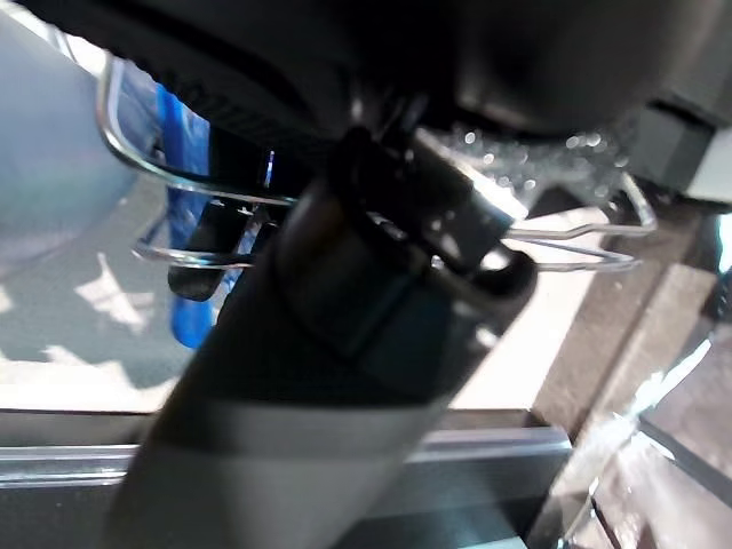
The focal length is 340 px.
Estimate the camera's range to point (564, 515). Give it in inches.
33.5 inches
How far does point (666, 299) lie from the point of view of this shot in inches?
25.4 inches
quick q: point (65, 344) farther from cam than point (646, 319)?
no
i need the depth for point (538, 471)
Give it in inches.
29.3 inches
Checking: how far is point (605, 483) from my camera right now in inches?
32.6 inches
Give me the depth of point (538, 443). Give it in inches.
28.6 inches
